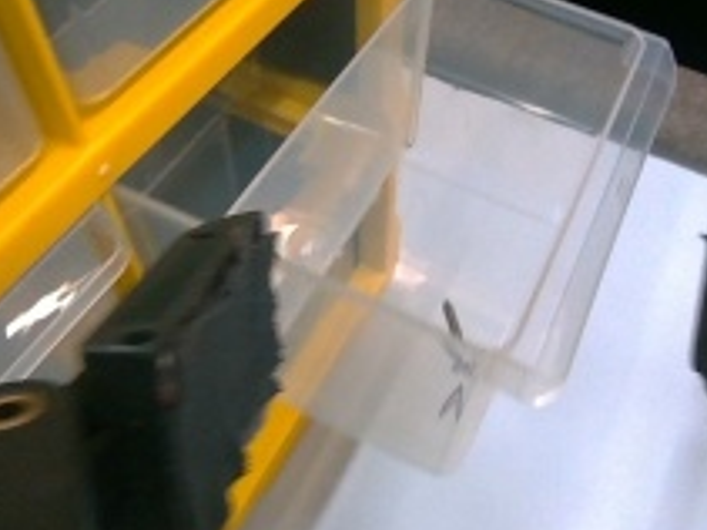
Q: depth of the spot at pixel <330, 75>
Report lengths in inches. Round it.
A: 11in
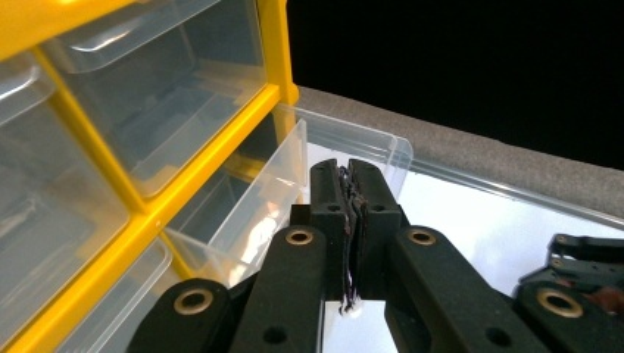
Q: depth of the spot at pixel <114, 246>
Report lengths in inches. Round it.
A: 5in
